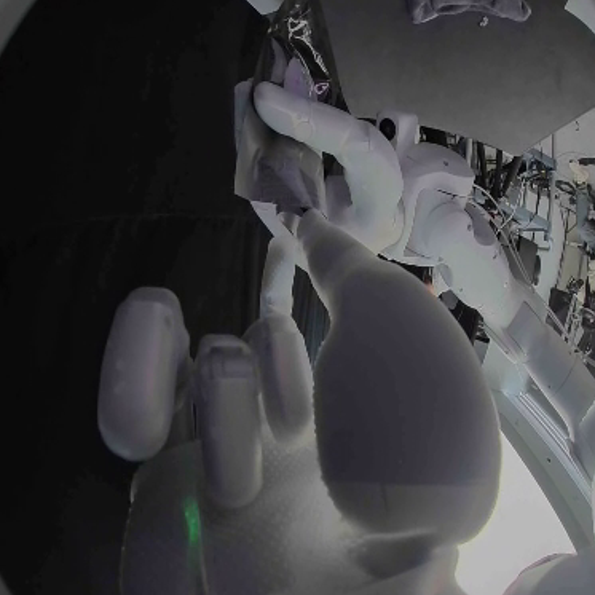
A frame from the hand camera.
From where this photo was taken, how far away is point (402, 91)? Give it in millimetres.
roughly 391mm

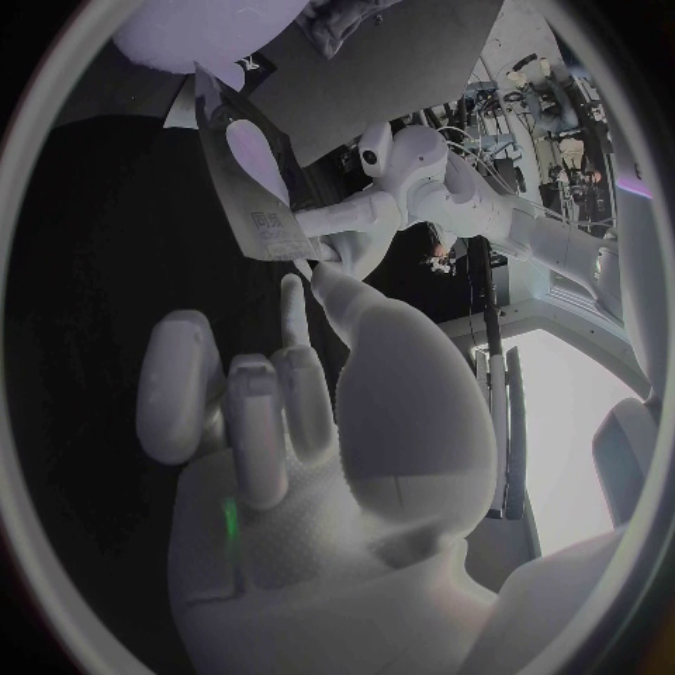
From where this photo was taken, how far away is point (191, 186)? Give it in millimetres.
roughly 493mm

